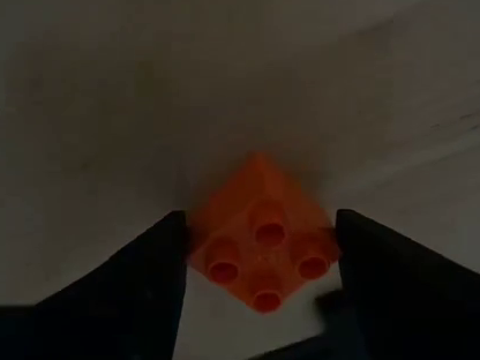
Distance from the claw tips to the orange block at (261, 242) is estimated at 17 millimeters.
